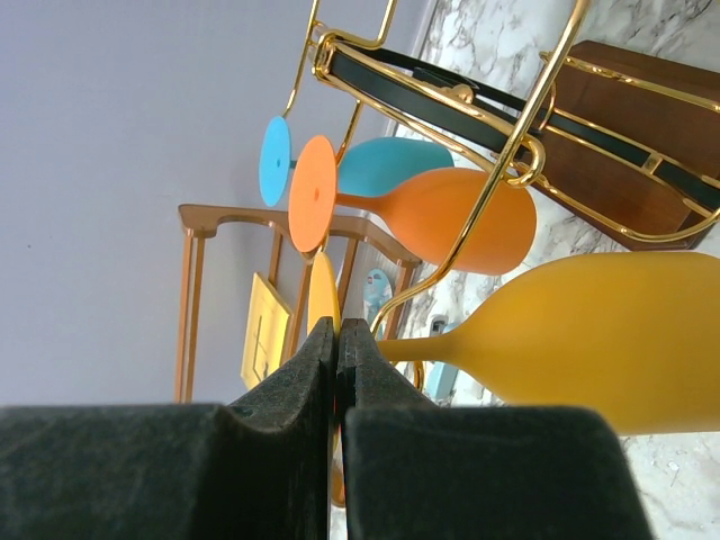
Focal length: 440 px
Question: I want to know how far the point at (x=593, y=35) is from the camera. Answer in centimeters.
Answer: Approx. 40.5 cm.

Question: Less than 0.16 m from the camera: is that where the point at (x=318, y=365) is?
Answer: Yes.

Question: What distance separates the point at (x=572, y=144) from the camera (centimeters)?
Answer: Approx. 40.7 cm.

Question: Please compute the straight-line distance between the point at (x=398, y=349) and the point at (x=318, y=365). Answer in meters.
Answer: Approx. 0.071 m.

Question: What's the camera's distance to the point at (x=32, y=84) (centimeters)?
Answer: Approx. 51.1 cm.

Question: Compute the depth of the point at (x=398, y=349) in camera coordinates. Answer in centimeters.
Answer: Approx. 16.7 cm.

